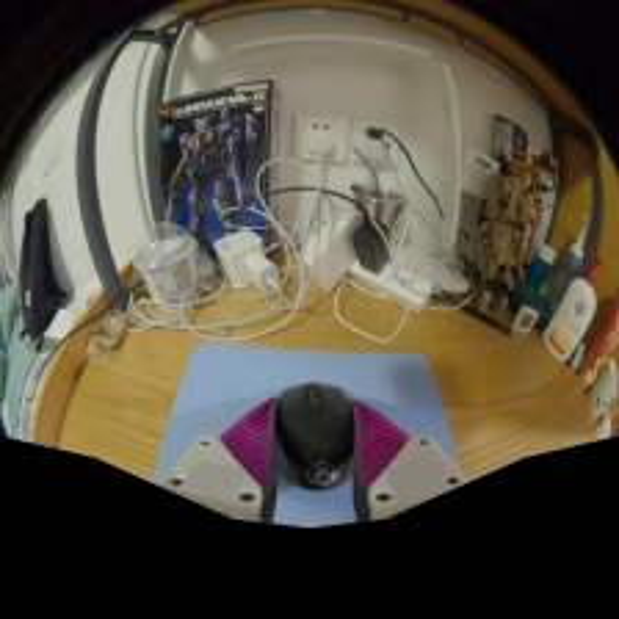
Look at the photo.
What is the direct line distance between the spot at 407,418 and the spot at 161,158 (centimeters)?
47.5 cm.
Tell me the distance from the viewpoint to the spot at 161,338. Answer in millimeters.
261 mm.
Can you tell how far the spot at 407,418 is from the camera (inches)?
7.7 in.
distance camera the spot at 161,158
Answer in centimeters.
26.8 cm.
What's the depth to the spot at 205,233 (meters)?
0.360 m.
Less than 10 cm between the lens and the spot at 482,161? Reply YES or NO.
NO.
